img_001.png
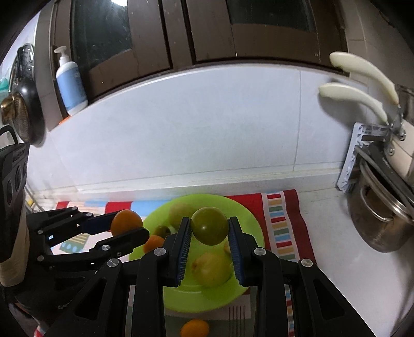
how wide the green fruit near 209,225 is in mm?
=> Around 29mm
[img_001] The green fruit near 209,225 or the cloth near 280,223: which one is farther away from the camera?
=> The cloth
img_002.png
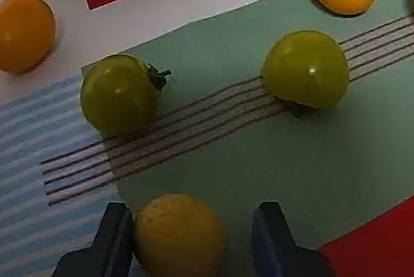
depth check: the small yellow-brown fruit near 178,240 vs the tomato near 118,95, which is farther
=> The tomato
